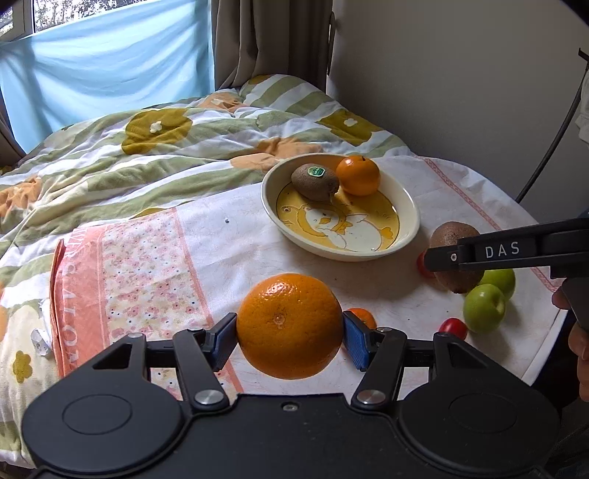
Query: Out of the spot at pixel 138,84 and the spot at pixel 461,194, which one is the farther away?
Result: My answer is the spot at pixel 138,84.
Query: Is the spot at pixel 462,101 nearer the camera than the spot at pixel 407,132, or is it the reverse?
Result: The spot at pixel 462,101 is closer.
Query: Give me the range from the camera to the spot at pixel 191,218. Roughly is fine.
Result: That's 13 in.
